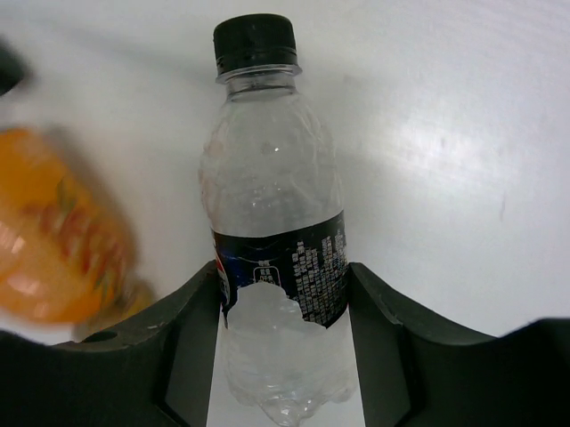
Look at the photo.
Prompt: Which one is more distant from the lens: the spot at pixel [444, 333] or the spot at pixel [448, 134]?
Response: spot at pixel [448, 134]

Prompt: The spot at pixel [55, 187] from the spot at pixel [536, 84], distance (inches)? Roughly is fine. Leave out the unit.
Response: 9

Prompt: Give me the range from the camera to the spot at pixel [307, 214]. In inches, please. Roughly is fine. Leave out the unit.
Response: 5

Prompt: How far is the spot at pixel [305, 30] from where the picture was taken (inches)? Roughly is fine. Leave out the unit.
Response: 6

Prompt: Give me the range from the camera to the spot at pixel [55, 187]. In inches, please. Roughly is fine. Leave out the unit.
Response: 6

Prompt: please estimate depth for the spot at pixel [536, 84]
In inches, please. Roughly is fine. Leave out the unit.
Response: 6

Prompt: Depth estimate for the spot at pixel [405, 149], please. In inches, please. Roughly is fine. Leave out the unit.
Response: 7

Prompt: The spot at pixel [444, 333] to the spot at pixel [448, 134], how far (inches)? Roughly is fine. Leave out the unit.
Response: 5

